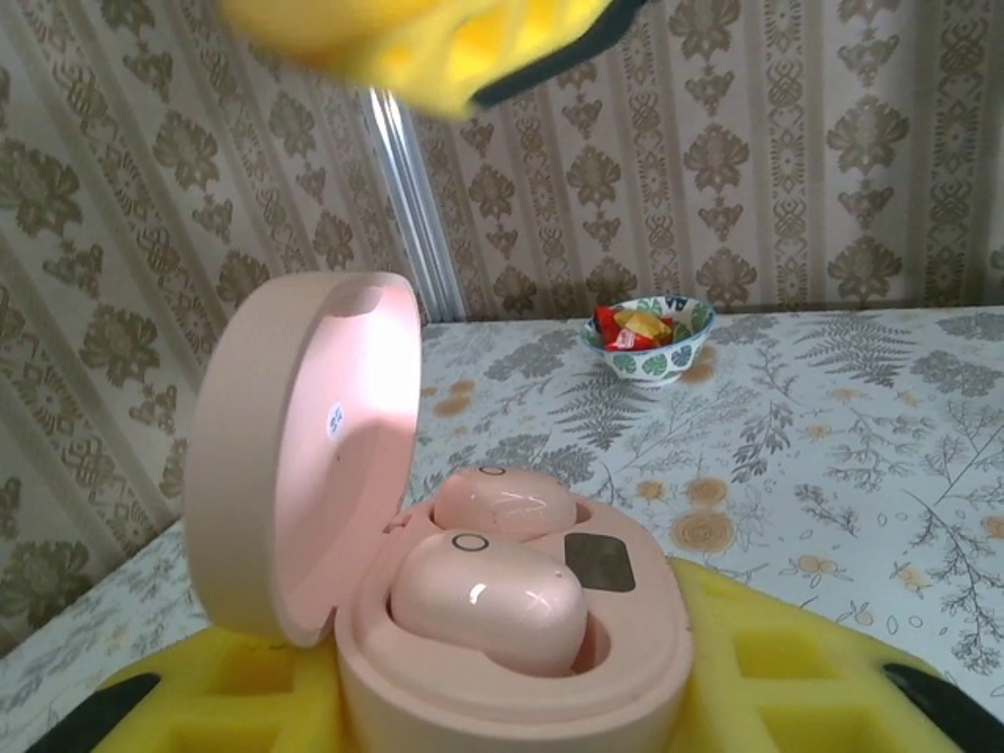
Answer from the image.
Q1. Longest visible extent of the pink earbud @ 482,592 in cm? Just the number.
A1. 2.0

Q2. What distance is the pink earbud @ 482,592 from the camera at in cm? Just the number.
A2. 6.0

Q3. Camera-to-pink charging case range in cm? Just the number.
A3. 6.6

